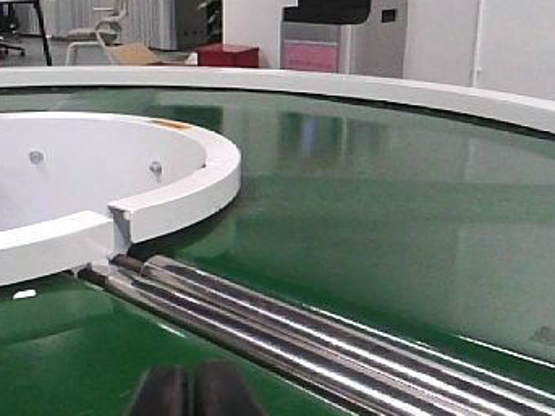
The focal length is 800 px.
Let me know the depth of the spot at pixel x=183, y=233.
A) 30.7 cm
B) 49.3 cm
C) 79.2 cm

C

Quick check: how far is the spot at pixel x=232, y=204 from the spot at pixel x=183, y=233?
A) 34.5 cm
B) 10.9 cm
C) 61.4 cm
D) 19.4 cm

B

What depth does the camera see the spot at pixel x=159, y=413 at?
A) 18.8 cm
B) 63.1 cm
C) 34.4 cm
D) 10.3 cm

D

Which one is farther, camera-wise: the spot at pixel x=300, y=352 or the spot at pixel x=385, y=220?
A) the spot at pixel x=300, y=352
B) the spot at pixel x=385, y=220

B

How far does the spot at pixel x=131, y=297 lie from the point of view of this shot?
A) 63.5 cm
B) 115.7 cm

A

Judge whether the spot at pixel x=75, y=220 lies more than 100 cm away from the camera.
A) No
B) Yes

A

